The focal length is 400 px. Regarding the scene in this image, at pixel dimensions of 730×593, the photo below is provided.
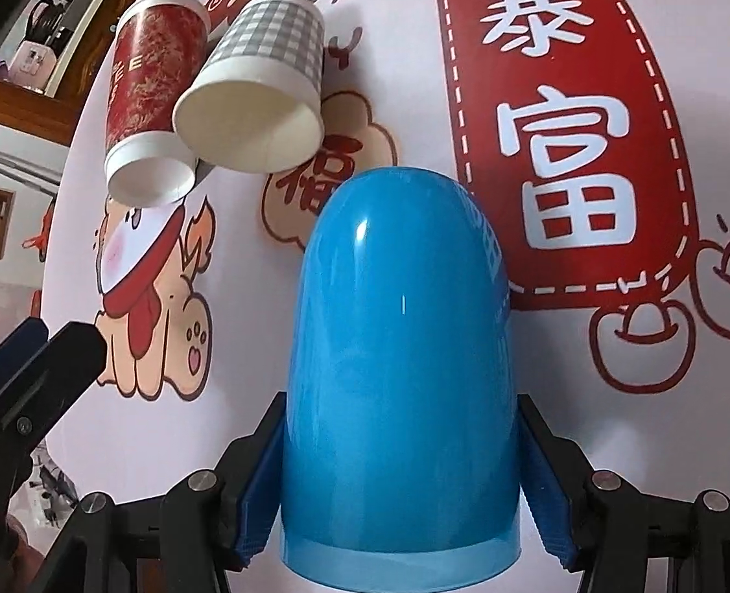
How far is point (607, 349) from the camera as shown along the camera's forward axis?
0.116m

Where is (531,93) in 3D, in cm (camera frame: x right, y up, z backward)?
(6.7, 8.5, -13.9)

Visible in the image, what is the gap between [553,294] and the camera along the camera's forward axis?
12.8 cm

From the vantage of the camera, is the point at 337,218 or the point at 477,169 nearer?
the point at 337,218

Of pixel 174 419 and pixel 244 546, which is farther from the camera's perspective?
pixel 174 419

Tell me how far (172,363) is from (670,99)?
0.993 feet

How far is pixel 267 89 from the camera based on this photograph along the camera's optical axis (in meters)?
0.144

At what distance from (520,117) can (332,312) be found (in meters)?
0.115

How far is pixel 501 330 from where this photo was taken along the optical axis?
9.4 centimetres

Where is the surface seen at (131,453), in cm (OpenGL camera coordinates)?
(-19.2, -12.4, -26.4)

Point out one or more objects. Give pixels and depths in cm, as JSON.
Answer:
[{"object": "blue plastic cup", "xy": [399, 379], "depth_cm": 8.1}]

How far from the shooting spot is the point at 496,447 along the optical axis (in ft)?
0.268

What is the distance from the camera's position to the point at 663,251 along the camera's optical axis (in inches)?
4.29

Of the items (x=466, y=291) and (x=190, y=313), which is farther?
(x=190, y=313)

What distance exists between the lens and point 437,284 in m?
0.086

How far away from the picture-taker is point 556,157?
0.434ft

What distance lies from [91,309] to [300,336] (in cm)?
34.5

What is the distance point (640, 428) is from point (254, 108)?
0.202 m
